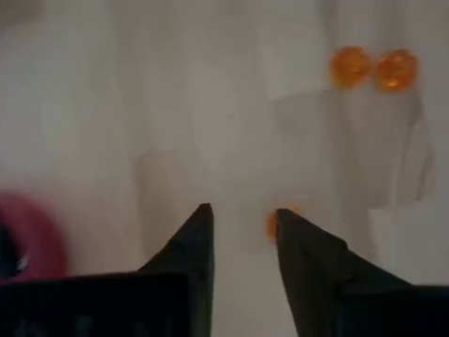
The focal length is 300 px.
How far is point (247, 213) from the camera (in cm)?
19.2
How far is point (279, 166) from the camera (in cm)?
19.2
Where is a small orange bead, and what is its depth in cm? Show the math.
Position in the image: (398, 65)
Endpoints: (397, 50), (397, 90)
Size in pixels = 90 - 50 = 40 px
Real size: about 2.5 cm
Distance from the camera = focal length * real size / size in pixels = 300 * 2.5 / 40 = 18.8 cm
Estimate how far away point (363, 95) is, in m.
0.191
